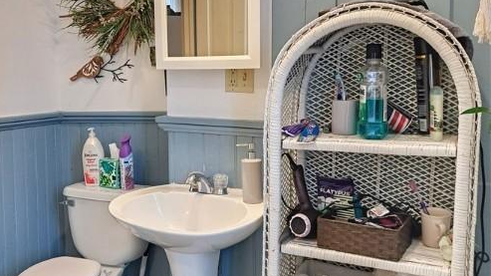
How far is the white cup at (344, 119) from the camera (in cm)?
155.1
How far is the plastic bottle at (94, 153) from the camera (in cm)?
241.0
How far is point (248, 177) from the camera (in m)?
1.791
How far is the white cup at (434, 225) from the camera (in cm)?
146.6
